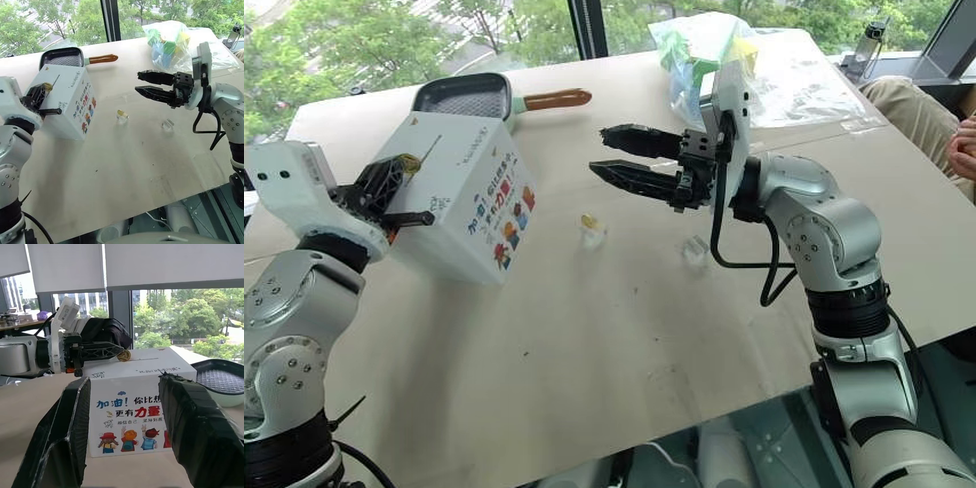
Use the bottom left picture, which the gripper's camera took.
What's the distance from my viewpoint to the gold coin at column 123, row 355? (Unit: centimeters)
The gold coin at column 123, row 355 sits about 33 centimeters away.
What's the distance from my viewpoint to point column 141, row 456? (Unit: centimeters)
Point column 141, row 456 sits about 34 centimeters away.
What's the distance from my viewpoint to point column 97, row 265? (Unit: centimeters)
Point column 97, row 265 sits about 103 centimeters away.
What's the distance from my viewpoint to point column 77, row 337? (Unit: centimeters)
Point column 77, row 337 sits about 31 centimeters away.
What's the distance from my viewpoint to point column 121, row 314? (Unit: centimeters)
Point column 121, row 314 sits about 103 centimeters away.
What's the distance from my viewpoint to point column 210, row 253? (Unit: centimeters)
Point column 210, row 253 sits about 65 centimeters away.
